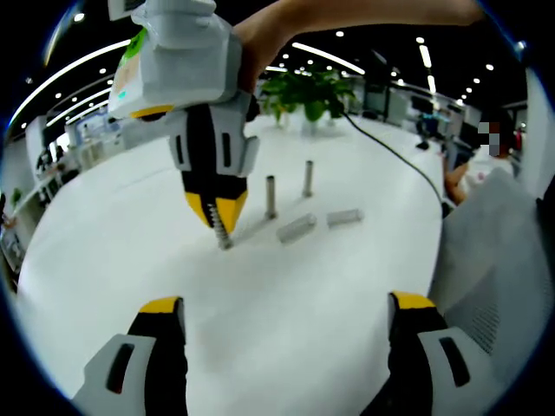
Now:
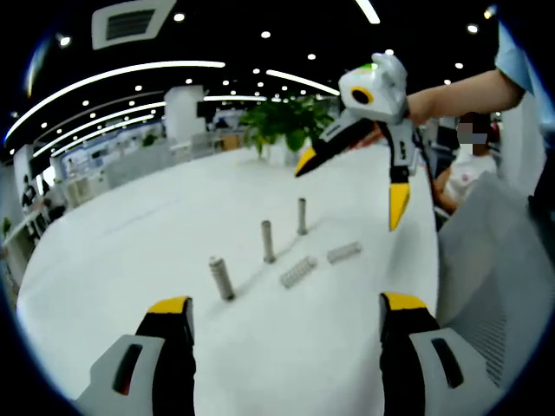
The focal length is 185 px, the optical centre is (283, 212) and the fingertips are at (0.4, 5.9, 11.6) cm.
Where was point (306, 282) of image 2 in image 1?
[303, 240]
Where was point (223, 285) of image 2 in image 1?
[221, 233]
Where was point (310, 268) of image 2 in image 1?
[308, 227]
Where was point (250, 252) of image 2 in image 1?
[253, 207]
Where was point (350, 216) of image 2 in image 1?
[357, 185]
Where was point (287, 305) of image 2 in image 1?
[283, 261]
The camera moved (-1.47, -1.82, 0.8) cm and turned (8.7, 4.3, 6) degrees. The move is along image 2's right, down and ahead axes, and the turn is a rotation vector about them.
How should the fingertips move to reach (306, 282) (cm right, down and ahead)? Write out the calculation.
Match in image 1: (303, 240)
Lens distortion: too large to triangulate
Estimated depth ≈ 20.2 cm
Right of the camera ≈ 2.7 cm
Down from the camera ≈ 8.1 cm
From the fingertips = (right, down, depth) − fingertips = (2.7, 8.1, 20.2) − (0.4, 5.9, 11.6) = (2.3, 2.2, 8.6) cm
Would closing now pinch that exact spot? no
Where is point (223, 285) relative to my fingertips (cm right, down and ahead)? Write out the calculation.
Match in image 1: (221, 233)
Lens distortion: too large to triangulate
Estimated depth ≈ 16.7 cm
Right of the camera ≈ -6.0 cm
Down from the camera ≈ 7.3 cm
From the fingertips = (right, down, depth) − fingertips = (-6.0, 7.3, 16.7) − (0.4, 5.9, 11.6) = (-6.4, 1.4, 5.1) cm
Would closing now pinch that exact spot? no
